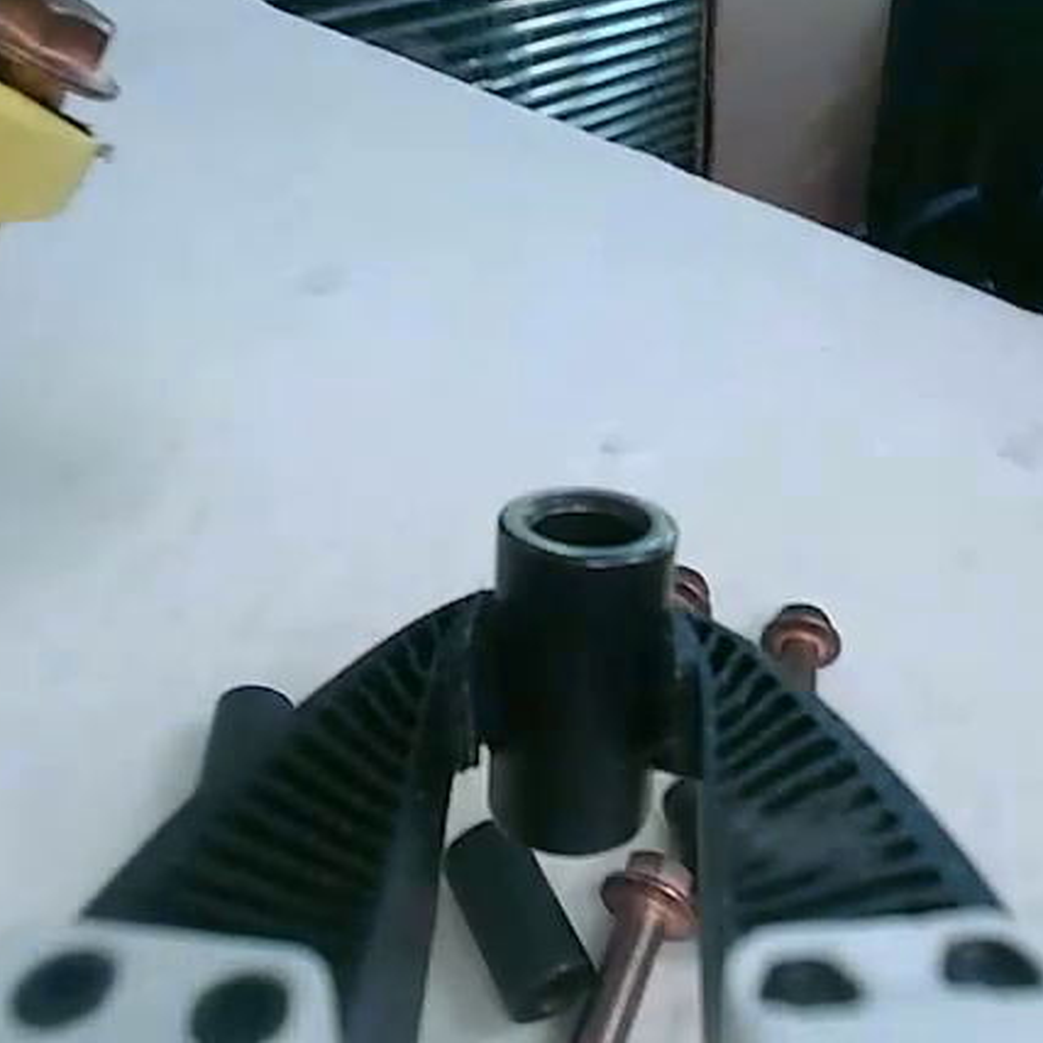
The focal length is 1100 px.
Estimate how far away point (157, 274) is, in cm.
38.5
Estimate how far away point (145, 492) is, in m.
0.300
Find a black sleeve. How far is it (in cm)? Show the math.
Pixel: (582, 724)
Edges: (572, 856), (578, 489)
Size in the image = √((578 − 572)² + (856 − 489)²) = 367 px
Actual size ≈ 4.2 cm
Distance = focal length × actual size ÷ size in the image = 1100 × 4.2 ÷ 367 = 12.6 cm
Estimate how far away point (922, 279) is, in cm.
45.0
